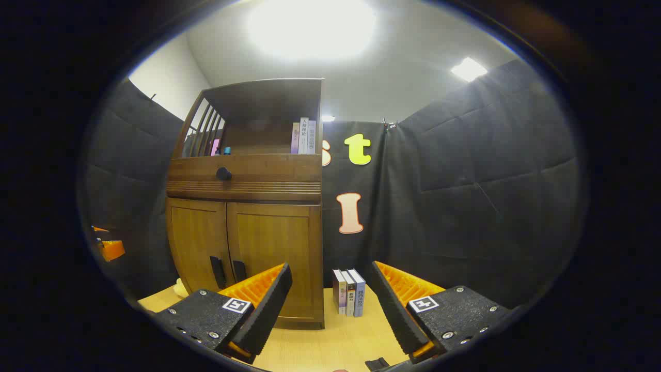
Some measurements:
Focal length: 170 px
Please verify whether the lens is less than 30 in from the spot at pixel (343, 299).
yes
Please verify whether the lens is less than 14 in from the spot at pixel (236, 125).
no
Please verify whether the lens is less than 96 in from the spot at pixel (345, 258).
yes
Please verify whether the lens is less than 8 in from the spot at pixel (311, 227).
no
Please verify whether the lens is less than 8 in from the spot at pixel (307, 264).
no
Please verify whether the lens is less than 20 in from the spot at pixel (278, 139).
no
